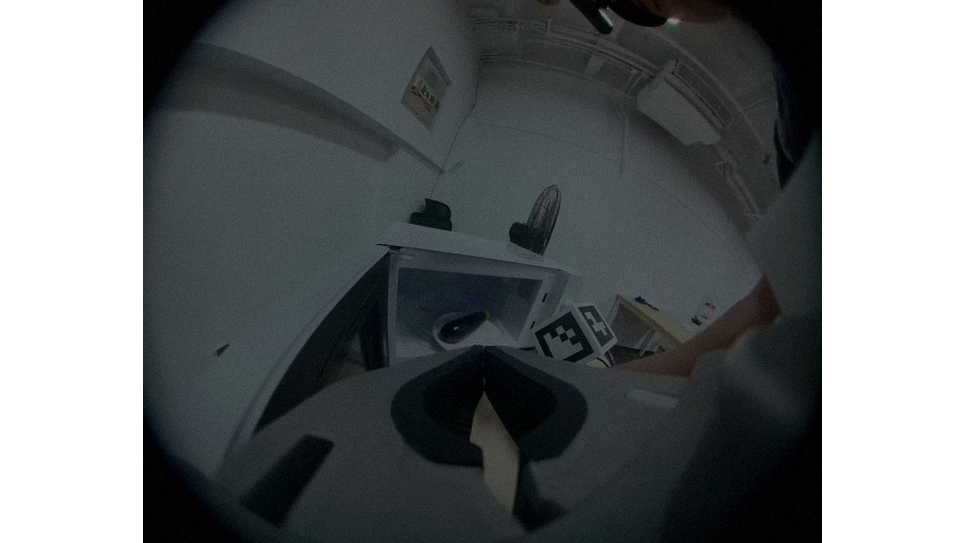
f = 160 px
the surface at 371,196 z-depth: 36.7 inches
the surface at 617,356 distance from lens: 61.2 inches
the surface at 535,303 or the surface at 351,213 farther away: the surface at 351,213
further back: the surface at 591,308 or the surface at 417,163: the surface at 417,163
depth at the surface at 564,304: 13.9 inches
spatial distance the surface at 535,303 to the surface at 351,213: 45.1 inches
